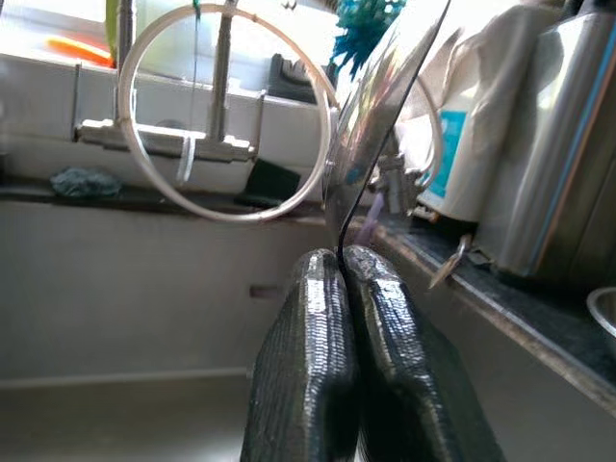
distance from camera to the point at column 290, row 101 = 48.8 cm
the point at column 185, row 302 depth (from camera) = 46.9 cm
nearest pick (the point at column 556, row 157, the point at column 425, row 234) = the point at column 556, row 157
the point at column 551, row 199 depth value = 34.0 cm
the point at column 469, row 291 → the point at column 556, row 157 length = 14.0 cm
range to the point at column 469, row 291 = 33.9 cm
viewer distance to the point at column 553, row 147 = 33.4 cm
est. distance the point at column 553, row 147 to the point at column 425, row 234 = 17.3 cm
